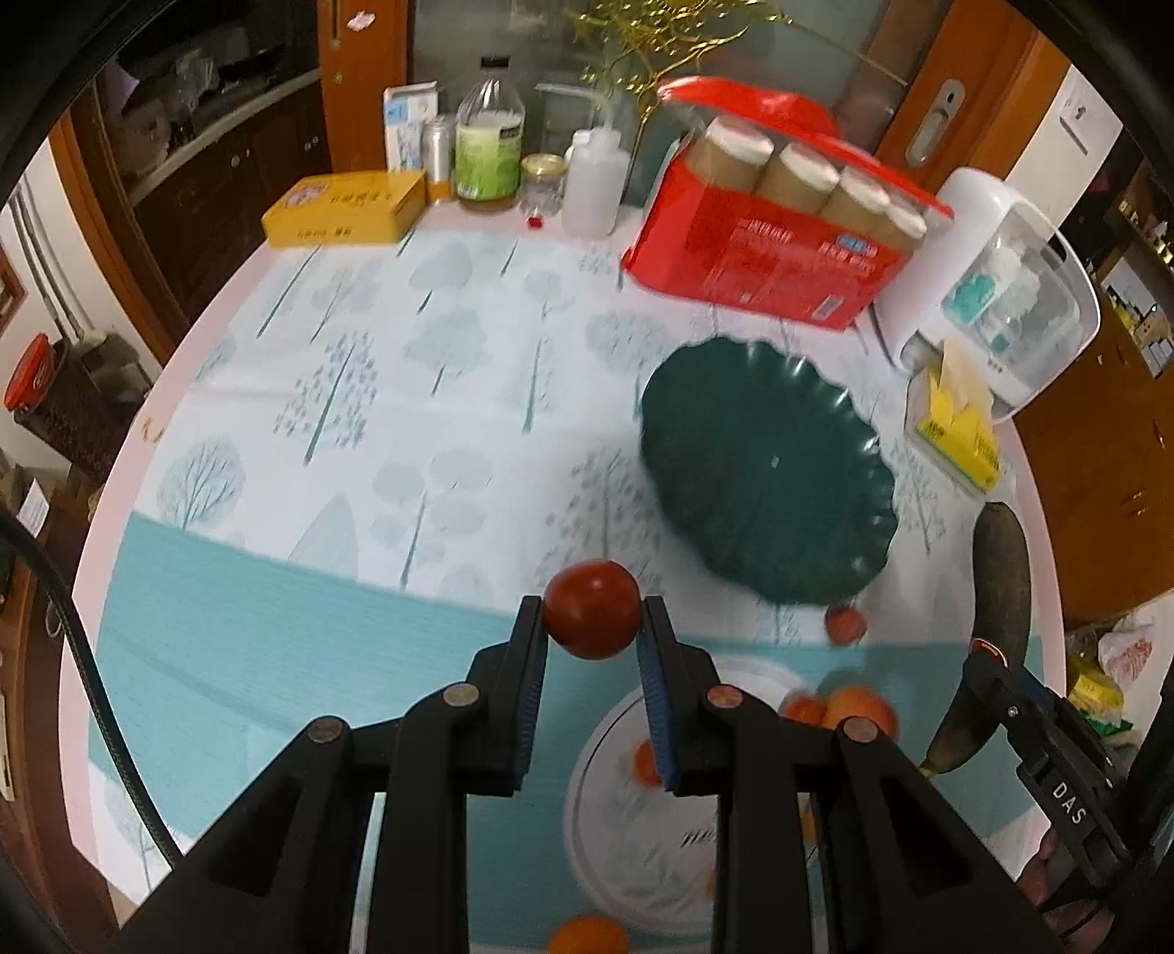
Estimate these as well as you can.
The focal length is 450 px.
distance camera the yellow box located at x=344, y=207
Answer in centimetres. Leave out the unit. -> 35.5
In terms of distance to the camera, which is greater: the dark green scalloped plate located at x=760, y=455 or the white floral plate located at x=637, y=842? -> dark green scalloped plate
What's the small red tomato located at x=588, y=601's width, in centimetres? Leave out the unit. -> 2.5
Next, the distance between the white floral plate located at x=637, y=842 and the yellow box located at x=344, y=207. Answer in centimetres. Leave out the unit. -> 60.9
